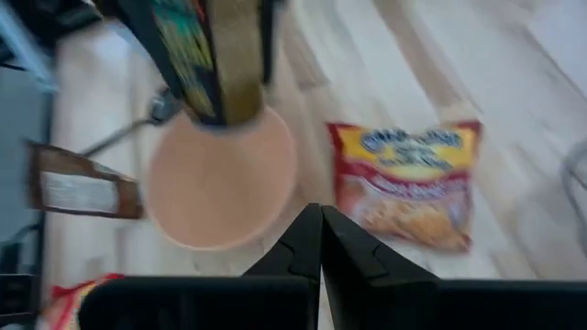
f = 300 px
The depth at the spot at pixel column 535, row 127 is 0.291 m.
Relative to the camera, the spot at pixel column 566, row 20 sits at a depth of 0.323 m.
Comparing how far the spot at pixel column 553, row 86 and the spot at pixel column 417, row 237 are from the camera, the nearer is the spot at pixel column 417, row 237.
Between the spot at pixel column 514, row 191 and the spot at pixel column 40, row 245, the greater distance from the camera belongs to the spot at pixel column 40, row 245.
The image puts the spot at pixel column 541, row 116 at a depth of 0.294 m.
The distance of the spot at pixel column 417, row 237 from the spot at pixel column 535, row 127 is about 0.169 m.
